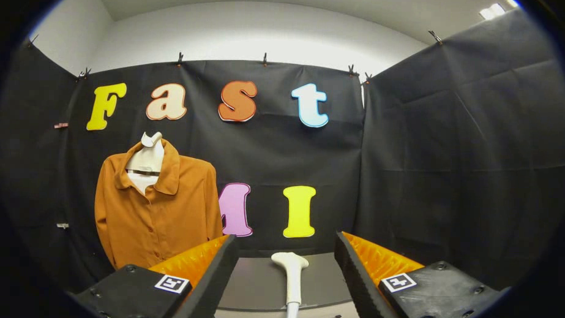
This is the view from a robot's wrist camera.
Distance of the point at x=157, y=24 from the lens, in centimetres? 98.6 cm
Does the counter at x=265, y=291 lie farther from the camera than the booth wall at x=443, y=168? no
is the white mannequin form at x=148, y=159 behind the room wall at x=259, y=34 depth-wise no
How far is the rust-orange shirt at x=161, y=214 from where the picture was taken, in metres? 0.468 m
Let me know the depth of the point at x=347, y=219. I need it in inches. 42.5 in
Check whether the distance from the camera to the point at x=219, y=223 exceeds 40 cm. yes
